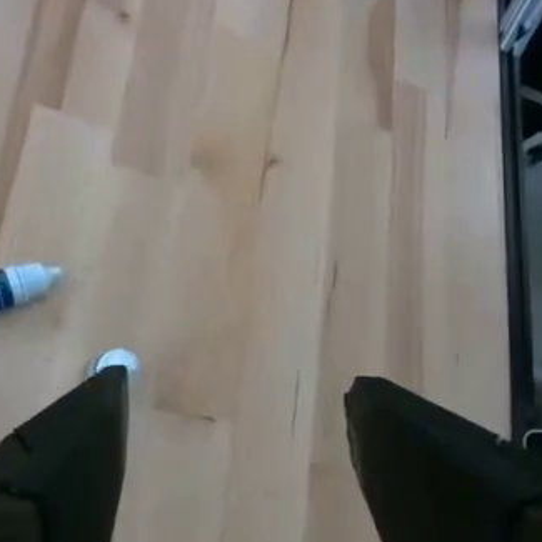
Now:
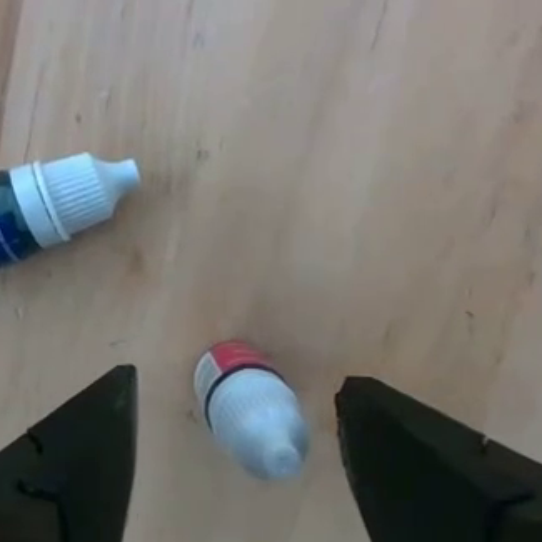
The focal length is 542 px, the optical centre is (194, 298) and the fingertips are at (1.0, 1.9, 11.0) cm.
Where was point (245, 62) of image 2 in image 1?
[109, 229]
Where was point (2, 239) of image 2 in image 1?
[1, 297]
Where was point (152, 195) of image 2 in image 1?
[66, 285]
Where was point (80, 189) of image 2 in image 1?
[37, 279]
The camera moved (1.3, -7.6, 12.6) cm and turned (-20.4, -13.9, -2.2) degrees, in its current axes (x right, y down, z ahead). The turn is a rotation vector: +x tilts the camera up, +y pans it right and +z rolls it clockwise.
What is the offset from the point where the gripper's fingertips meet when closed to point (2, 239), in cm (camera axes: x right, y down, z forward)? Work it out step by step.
Match in image 1: (1, 297)
Lens distortion: small
With the camera's turn undone = (1, 297) rotated by (20.4, 13.9, 2.2) degrees = (137, 95)
Shift in y = 95 - 239 = -144 px
Pixels from centre = 95 - 298 = -203 px
Depth = (focal length * move down - pixels from centre * move ahead) / shift = (542 * (-7.6) - (-203) * 12.6) / (-144) = (-4119.2 - (-2557.8)) / (-144) = -1561.4 / (-144) = 10.8 cm
Right of the camera = (x - centre x) * depth / focal length = (2 - 194) * 10.8 / 542 = -3.8 cm
Down from the camera = (y - centre y) * depth / focal length = (239 - 298) * 10.8 / 542 = -1.2 cm
From the fingertips = (right, down, depth) - fingertips = (-3.8, -1.2, 10.8) - (1.0, 1.9, 11.0) = (-4.8, -3.1, -0.2) cm
Is that point where the fingertips would close? no
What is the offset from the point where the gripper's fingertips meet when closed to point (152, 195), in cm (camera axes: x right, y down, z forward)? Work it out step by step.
Match in image 1: (66, 285)
Lens distortion: small
With the camera's turn undone = (66, 285) rotated by (20.4, 13.9, 2.2) degrees = (201, 81)
Shift in y = 81 - 195 = -114 px
Pixels from centre = 81 - 298 = -217 px
Depth = (focal length * move down - pixels from centre * move ahead) / shift = (542 * (-7.6) - (-217) * 12.6) / (-114) = (-4119.2 - (-2734.2)) / (-114) = -1385 / (-114) = 12.1 cm
Right of the camera = (x - centre x) * depth / focal length = (152 - 194) * 12.1 / 542 = -0.9 cm
Down from the camera = (y - centre y) * depth / focal length = (195 - 298) * 12.1 / 542 = -2.3 cm
From the fingertips = (right, down, depth) - fingertips = (-0.9, -2.3, 12.1) - (1.0, 1.9, 11.0) = (-1.9, -4.2, 1.1) cm
Is that point where the fingertips would close? no
